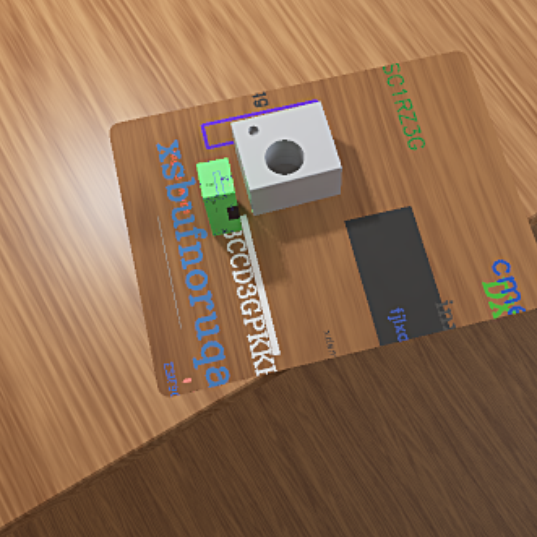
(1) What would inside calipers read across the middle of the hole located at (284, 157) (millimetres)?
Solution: 35
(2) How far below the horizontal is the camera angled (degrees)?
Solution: 68
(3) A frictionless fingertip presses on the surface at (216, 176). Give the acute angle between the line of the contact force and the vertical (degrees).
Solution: 0
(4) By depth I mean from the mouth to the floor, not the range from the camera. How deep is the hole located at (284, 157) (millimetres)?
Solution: 44
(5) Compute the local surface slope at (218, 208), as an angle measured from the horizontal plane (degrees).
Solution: 90
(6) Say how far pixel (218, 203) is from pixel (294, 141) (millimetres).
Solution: 93
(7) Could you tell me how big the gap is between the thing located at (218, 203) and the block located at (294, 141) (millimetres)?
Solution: 12
